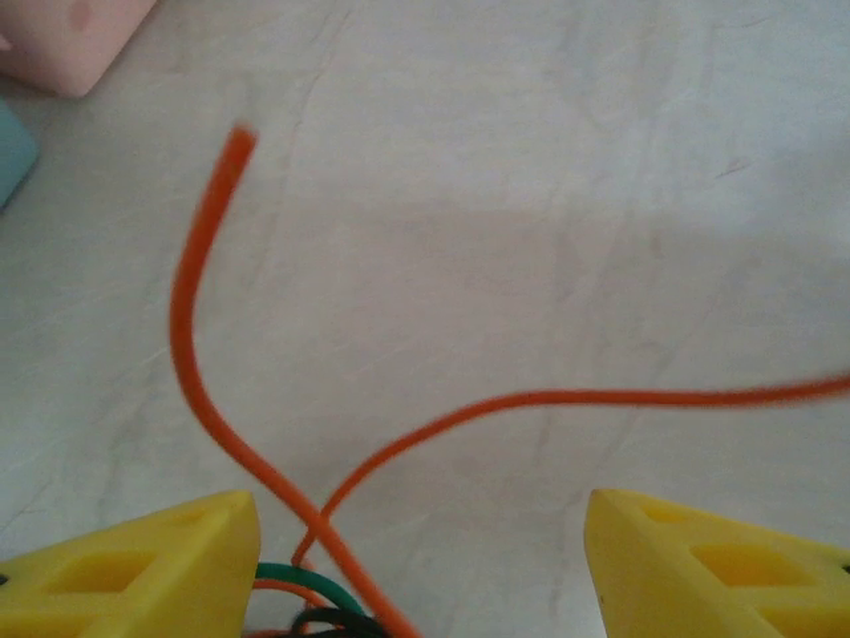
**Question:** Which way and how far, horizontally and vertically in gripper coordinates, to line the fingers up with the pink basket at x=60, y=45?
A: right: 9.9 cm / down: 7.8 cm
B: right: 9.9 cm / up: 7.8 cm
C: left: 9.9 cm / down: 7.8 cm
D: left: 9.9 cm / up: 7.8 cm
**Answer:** D

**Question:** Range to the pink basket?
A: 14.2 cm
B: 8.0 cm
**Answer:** A

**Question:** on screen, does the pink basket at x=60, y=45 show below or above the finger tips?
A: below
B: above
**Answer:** B

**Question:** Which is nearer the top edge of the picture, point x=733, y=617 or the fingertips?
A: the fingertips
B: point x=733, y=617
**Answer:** A

